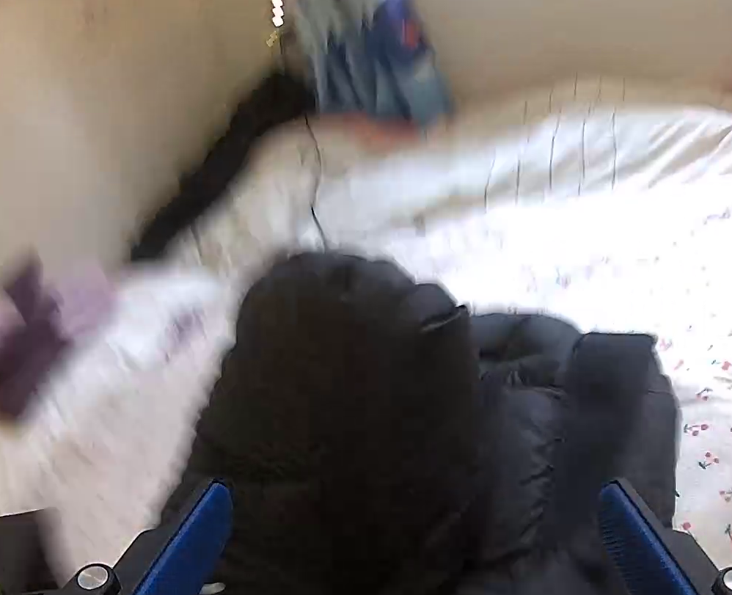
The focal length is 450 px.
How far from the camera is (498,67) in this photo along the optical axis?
0.982 meters

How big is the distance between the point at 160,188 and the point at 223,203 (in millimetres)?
326

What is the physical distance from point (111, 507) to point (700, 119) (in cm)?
108.7

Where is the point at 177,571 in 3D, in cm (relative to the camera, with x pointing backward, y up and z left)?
(-7.8, -5.6, 4.2)

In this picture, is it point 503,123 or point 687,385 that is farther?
point 503,123

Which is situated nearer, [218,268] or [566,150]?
[566,150]

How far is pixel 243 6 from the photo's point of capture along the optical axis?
3.965 ft

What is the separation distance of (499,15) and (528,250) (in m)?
0.713

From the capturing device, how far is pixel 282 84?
1.189 meters

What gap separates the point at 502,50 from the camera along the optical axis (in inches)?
37.48

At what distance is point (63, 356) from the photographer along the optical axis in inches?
27.15

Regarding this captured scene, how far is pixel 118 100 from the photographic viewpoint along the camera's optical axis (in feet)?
3.638

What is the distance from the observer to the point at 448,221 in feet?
2.494

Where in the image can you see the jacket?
[341, 392]

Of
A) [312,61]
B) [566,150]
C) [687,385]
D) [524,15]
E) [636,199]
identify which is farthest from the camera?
[312,61]

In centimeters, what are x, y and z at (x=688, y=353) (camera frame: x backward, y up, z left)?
(-33.3, -4.2, -29.0)

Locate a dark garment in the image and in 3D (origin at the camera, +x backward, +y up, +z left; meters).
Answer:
(209, 187), at (-1.068, 0.282, 0.393)

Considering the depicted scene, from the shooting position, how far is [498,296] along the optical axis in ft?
1.705

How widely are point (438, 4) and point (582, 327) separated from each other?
3.083ft
